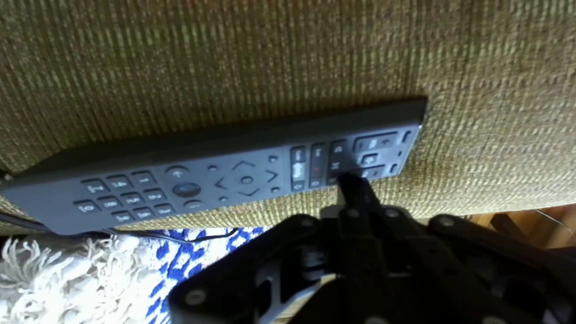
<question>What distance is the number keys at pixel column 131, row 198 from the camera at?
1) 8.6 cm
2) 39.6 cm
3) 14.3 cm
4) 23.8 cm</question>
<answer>3) 14.3 cm</answer>
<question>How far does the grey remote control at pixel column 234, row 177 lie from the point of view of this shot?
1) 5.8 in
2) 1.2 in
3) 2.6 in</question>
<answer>1) 5.8 in</answer>
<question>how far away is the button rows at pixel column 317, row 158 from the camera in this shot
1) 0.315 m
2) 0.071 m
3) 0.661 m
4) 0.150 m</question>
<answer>4) 0.150 m</answer>
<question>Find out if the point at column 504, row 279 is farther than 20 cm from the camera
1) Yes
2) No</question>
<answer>2) No</answer>
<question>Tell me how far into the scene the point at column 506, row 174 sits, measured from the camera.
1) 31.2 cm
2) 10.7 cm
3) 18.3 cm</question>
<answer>3) 18.3 cm</answer>
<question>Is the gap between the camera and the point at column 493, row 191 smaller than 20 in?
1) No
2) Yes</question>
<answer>2) Yes</answer>
